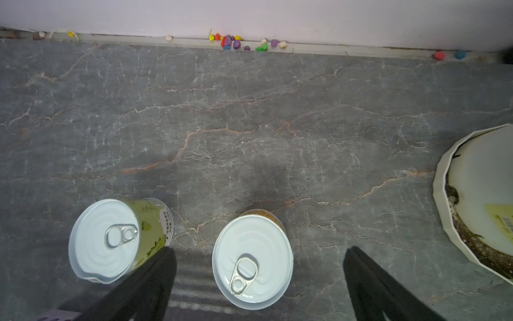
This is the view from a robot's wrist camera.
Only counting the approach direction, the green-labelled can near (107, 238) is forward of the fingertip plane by 0.06 m.
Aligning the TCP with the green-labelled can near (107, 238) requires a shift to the left.
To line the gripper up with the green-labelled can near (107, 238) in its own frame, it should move 0.15 m to the left and 0.06 m down.
